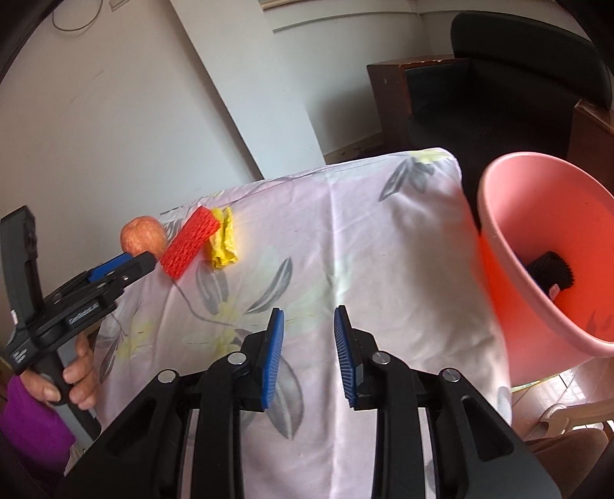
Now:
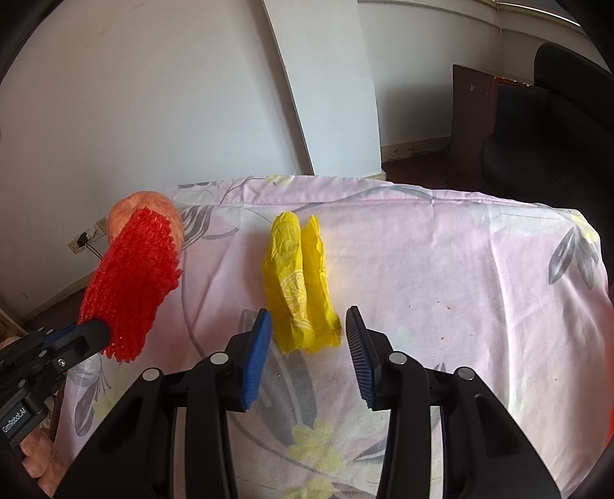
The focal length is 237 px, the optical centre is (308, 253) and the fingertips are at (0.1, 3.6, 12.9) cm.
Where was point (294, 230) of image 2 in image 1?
[217, 216]
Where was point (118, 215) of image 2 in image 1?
[126, 231]
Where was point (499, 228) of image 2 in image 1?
[335, 181]
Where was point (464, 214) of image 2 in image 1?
[311, 181]
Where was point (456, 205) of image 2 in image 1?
[307, 177]
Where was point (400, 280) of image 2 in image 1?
[271, 224]
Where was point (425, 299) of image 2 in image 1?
[283, 230]
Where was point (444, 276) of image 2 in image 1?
[296, 216]
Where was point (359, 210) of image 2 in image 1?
[254, 198]
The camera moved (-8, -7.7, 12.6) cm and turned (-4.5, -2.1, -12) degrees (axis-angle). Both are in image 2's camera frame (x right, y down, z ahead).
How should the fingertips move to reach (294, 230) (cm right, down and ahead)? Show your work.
Same point in image 1: (217, 216)
Lens distortion: too large to triangulate
Depth by eye ≈ 15.0 cm
Right of the camera = (x - centre x) × depth / focal length = (294 - 308) × 15.0 / 237 = -0.9 cm
Down from the camera = (y - centre y) × depth / focal length = (230 - 253) × 15.0 / 237 = -1.5 cm
From the fingertips = (right, down, depth) - fingertips = (-0.9, -1.5, 15.0) - (0.1, 3.6, 12.9) = (-1.0, -5.1, 2.1) cm
Between the fingers? no
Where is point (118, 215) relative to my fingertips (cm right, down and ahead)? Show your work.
Same point in image 1: (126, 231)
Lens distortion: too large to triangulate
Depth by eye ≈ 15.5 cm
Right of the camera ≈ -16.6 cm
Down from the camera ≈ -3.3 cm
From the fingertips = (right, down, depth) - fingertips = (-16.6, -3.3, 15.5) - (0.1, 3.6, 12.9) = (-16.7, -6.9, 2.6) cm
Between the fingers? no
